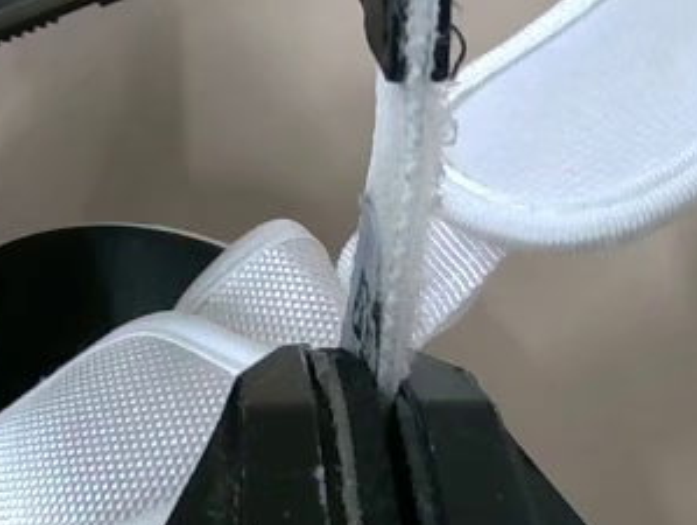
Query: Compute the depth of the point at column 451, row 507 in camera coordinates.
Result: 6.6 cm
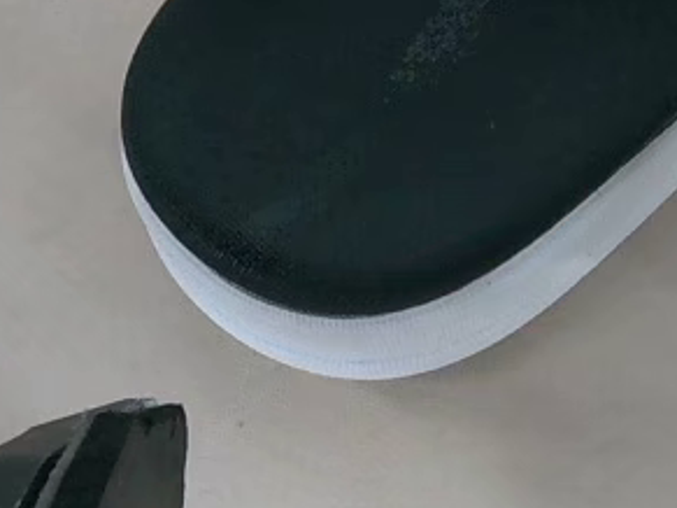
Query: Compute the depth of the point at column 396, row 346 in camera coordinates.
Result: 12.1 cm
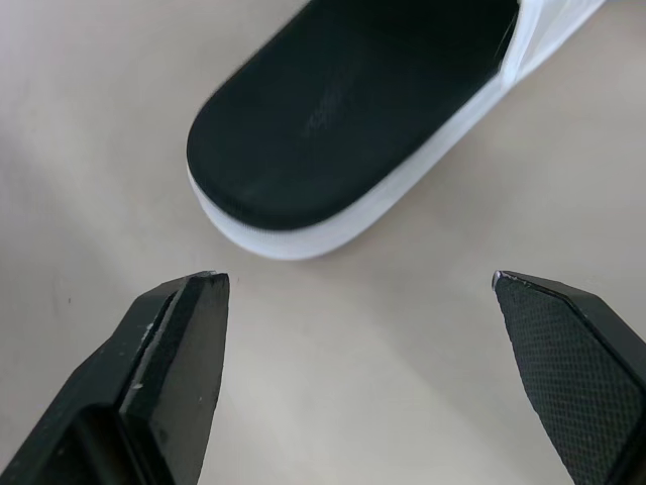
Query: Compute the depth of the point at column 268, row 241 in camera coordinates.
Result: 13.1 cm
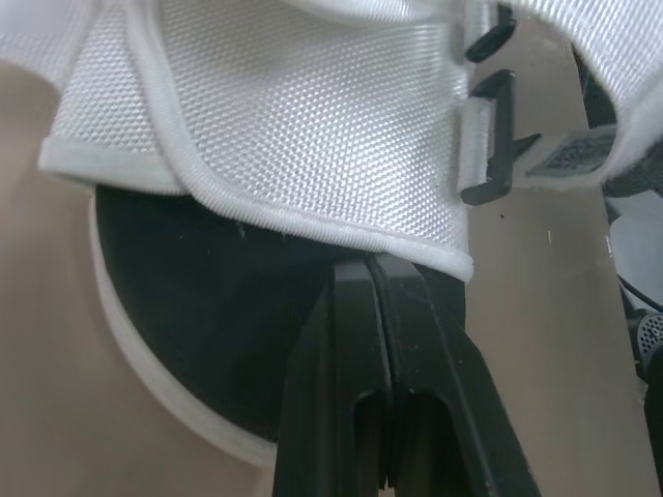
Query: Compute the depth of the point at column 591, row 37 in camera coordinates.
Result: 8.3 cm
